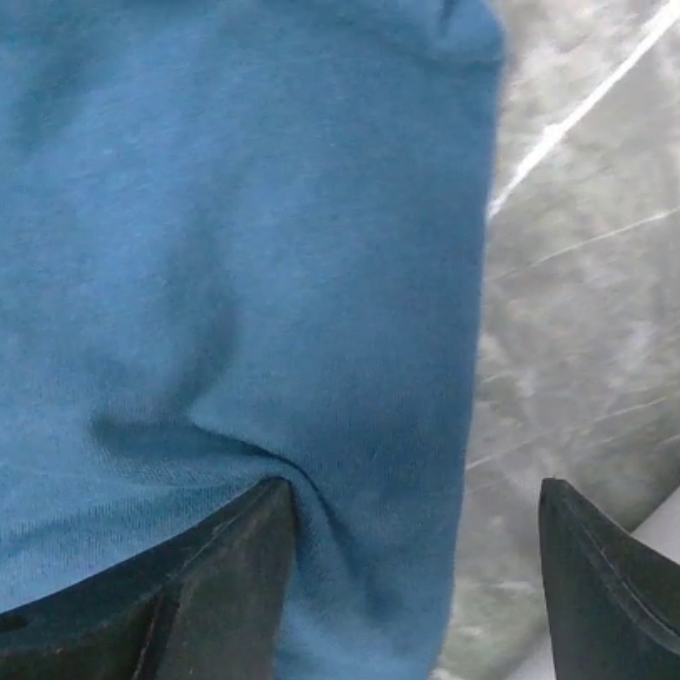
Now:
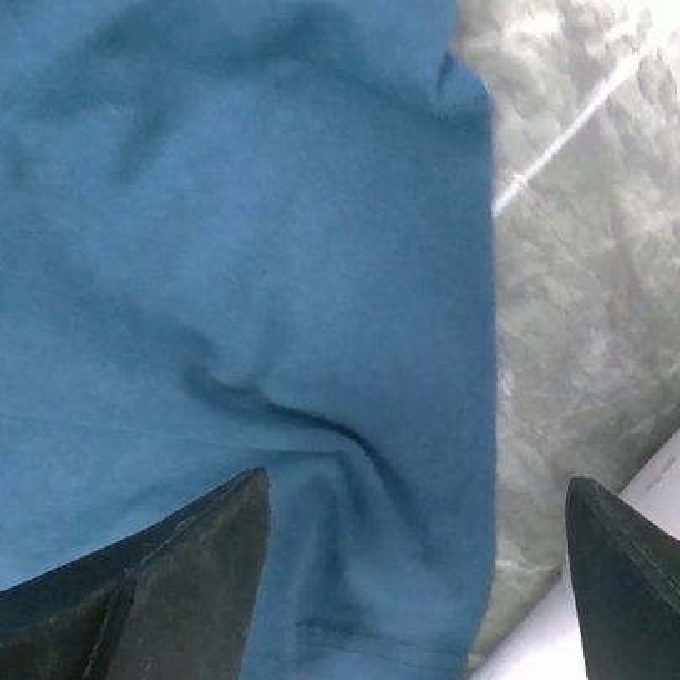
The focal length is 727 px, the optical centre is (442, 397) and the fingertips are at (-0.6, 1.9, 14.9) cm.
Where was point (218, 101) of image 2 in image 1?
[150, 50]
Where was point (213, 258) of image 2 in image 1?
[136, 255]
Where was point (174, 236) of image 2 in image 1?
[87, 224]
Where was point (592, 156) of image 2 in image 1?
[645, 103]
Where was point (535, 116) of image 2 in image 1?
[577, 50]
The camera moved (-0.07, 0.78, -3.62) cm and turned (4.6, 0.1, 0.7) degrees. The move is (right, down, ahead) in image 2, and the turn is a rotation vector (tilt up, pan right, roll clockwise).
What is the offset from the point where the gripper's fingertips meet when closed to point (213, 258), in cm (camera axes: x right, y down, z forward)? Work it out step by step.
Same point in image 1: (136, 255)
Lens distortion: small
Without the rotation = (136, 255) rotated by (-4.6, -0.1, -0.7) degrees = (137, 318)
Shift in x = 137 - 213 = -76 px
Pixels from centre = 137 - 442 = -305 px
Depth = (focal length · move right - pixels from centre · move ahead) / shift = (727 · (-0.07) - (-305) · (-3.62)) / (-76) = (-50.89 - 1104.1) / (-76) = -1154.99 / (-76) = 15.2 cm
Right of the camera = (x - centre x) · depth / focal length = (213 - 442) · 15.2 / 727 = -4.8 cm
Down from the camera = (y - centre y) · depth / focal length = (258 - 397) · 15.2 / 727 = -2.9 cm
From the fingertips = (right, down, depth) - fingertips = (-4.8, -2.9, 15.2) - (-0.6, 1.9, 14.9) = (-4.2, -4.8, 0.3) cm
Between the fingers? no
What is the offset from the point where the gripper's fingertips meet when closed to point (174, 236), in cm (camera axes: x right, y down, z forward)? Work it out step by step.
Same point in image 1: (87, 224)
Lens distortion: small
Without the rotation = (87, 224) rotated by (-4.6, -0.1, -0.7) degrees = (89, 289)
Shift in x = 89 - 174 = -85 px
Pixels from centre = 89 - 442 = -353 px
Depth = (focal length · move right - pixels from centre · move ahead) / shift = (727 · (-0.07) - (-353) · (-3.62)) / (-85) = (-50.89 - 1277.86) / (-85) = -1328.75 / (-85) = 15.6 cm
Right of the camera = (x - centre x) · depth / focal length = (174 - 442) · 15.6 / 727 = -5.8 cm
Down from the camera = (y - centre y) · depth / focal length = (236 - 397) · 15.6 / 727 = -3.5 cm
From the fingertips = (right, down, depth) - fingertips = (-5.8, -3.5, 15.6) - (-0.6, 1.9, 14.9) = (-5.2, -5.4, 0.7) cm
Between the fingers? no
